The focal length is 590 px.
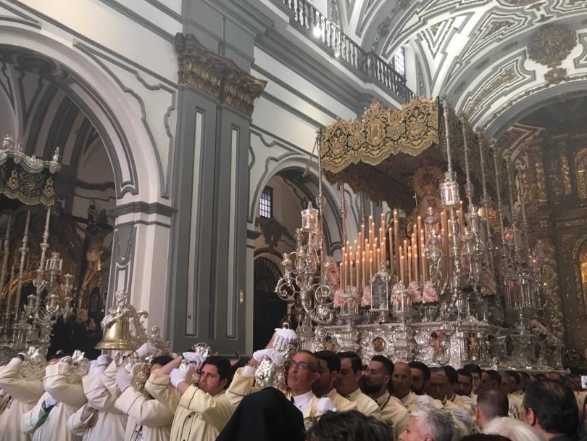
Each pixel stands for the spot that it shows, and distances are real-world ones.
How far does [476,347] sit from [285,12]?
634 centimetres

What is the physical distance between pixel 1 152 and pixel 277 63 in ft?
16.9

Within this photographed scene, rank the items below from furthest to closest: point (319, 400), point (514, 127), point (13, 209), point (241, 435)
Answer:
point (514, 127) > point (13, 209) > point (319, 400) > point (241, 435)

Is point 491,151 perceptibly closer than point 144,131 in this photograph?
No

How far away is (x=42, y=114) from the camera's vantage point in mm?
9406

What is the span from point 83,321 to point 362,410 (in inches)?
296

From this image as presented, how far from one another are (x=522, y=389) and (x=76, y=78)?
6362 millimetres

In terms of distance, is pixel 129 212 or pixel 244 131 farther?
pixel 244 131

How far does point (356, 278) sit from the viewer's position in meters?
8.43

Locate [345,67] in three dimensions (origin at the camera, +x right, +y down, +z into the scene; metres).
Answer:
(1.07, -3.17, 12.06)

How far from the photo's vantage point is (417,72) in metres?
15.6

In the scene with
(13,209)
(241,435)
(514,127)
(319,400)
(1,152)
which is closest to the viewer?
(241,435)

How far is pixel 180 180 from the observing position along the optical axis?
7968mm

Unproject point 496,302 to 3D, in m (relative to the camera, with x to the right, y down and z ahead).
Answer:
(3.07, 1.23, 8.89)

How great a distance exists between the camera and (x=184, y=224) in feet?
25.8

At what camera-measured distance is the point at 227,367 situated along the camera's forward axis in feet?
11.2

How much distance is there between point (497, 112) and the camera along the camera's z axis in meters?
17.9

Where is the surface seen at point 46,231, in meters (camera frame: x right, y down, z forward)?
(-3.19, 0.14, 7.58)

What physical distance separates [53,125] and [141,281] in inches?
148

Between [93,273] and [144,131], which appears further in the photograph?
[93,273]

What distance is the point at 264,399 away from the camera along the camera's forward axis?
247 cm

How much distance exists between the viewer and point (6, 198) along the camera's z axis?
8310mm

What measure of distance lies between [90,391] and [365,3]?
35.6 ft
